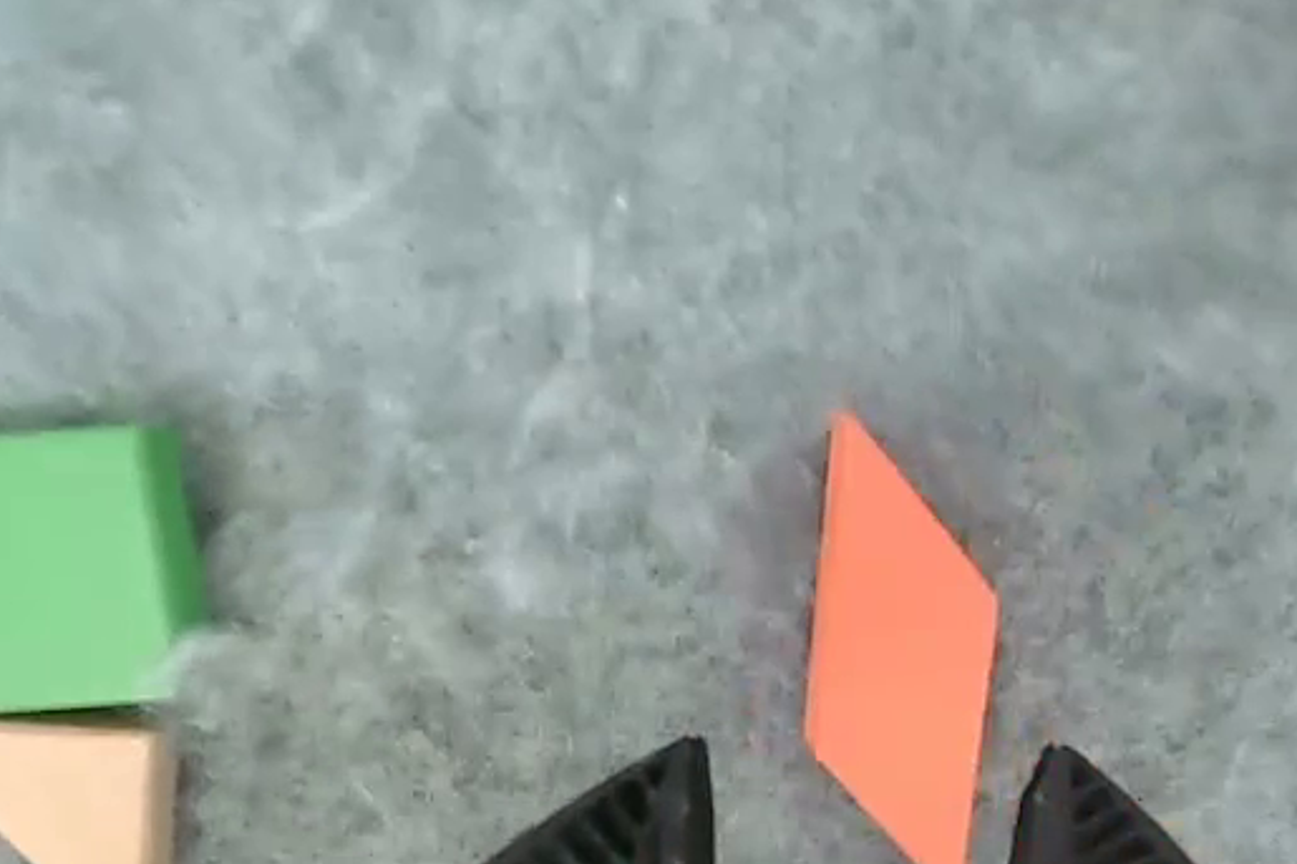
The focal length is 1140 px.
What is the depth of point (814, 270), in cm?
16.0
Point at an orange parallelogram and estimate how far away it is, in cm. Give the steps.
Position in the image: (902, 658)
Edge pixels: (810, 648), (996, 666)
Span in the image = sqrt((996 - 810)^2 + (666 - 648)^2) = 187 px
Physical span ≈ 2.8 cm
Depth = focal length * physical span / span in the image = 1140 * 2.8 / 187 = 17.1 cm
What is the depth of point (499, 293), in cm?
15.4
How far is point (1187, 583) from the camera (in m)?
0.180
